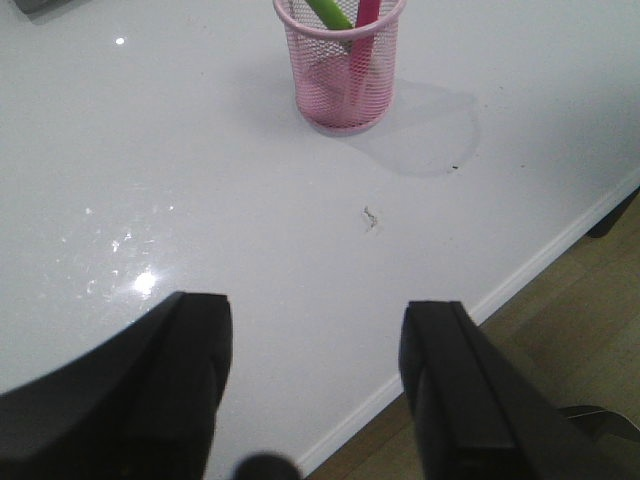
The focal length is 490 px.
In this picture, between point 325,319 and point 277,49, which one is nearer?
point 325,319

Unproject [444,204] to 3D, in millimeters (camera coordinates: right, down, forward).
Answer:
(89, -9, 352)

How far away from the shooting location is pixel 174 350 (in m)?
0.092

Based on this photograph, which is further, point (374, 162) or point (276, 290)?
point (374, 162)

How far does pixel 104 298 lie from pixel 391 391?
20.2cm

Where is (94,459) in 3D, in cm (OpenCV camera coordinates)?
(-3.2, 3.4, 7.0)

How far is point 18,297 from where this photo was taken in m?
0.346

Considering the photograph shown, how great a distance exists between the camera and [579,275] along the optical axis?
999 millimetres

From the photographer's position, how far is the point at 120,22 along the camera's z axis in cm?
47.8

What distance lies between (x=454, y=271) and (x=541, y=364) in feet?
2.398

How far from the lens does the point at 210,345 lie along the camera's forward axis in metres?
0.094

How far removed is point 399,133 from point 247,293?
171mm

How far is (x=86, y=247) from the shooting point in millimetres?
360

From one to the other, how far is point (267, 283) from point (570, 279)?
0.857 meters

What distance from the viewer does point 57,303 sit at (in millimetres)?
341

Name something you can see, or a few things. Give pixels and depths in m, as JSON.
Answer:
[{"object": "holder", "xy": [342, 75], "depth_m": 0.338}]

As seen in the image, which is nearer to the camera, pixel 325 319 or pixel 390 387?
pixel 390 387

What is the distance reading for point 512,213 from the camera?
34.4cm
